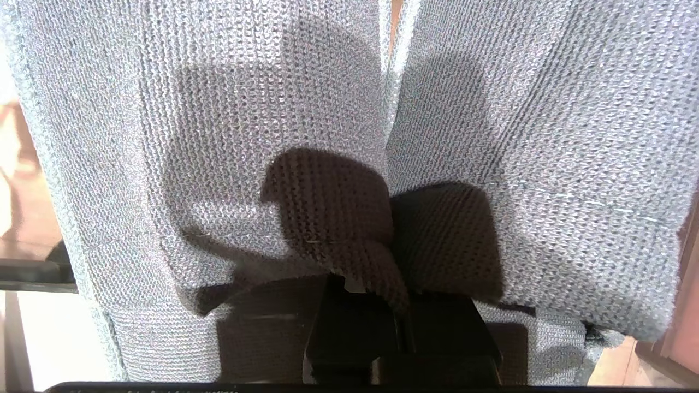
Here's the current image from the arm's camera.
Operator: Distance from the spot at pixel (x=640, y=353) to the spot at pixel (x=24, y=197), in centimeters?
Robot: roughly 97.7 centimeters
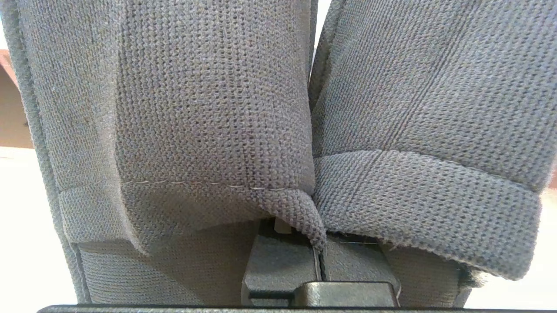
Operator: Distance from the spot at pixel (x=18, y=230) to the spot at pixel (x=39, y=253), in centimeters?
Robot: roughly 10.9 centimeters
